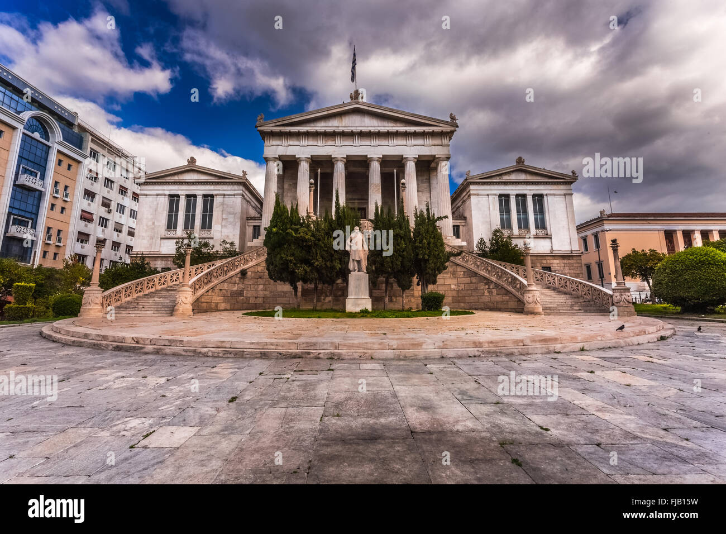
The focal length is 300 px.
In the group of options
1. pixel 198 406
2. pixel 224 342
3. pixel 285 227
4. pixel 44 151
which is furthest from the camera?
pixel 44 151

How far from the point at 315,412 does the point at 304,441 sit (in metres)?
0.75

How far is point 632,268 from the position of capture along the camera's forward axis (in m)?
38.4

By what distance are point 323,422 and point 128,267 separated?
2565cm

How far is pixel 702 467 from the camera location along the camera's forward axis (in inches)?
92.3

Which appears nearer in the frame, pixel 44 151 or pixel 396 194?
pixel 396 194

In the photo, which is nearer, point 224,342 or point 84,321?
point 224,342

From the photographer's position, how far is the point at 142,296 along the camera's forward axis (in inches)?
674

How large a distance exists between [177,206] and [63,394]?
126ft

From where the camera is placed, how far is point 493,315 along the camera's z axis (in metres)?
15.3

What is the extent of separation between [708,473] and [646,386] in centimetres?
286

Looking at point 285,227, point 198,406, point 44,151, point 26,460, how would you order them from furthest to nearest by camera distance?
point 44,151
point 285,227
point 198,406
point 26,460

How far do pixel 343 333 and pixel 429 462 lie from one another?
6.61 meters

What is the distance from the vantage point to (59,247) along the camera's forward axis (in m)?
39.9

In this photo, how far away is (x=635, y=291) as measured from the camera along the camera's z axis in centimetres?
3888

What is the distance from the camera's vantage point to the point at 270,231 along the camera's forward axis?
17609mm

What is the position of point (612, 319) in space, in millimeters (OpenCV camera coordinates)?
(10914, 2280, 13281)

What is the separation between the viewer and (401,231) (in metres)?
17.1

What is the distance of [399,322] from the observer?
12.2 metres

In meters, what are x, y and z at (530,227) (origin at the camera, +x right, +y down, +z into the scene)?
(20.01, -4.78, 36.38)

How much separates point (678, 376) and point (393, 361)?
15.9ft

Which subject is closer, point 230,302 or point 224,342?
point 224,342
